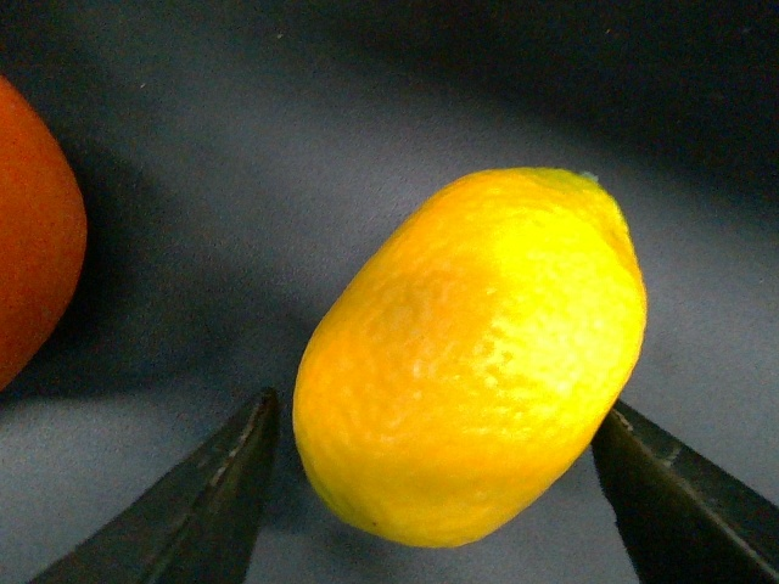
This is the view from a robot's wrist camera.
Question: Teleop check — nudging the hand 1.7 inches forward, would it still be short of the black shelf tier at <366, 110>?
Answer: yes

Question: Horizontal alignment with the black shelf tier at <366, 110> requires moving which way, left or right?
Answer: left

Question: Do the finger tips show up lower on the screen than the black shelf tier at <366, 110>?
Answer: yes

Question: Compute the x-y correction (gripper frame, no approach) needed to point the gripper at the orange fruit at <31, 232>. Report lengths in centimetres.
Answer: left 7.4 centimetres, up 3.6 centimetres

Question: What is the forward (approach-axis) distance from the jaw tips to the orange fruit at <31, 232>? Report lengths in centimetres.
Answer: 0.7 centimetres

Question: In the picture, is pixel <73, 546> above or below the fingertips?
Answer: below

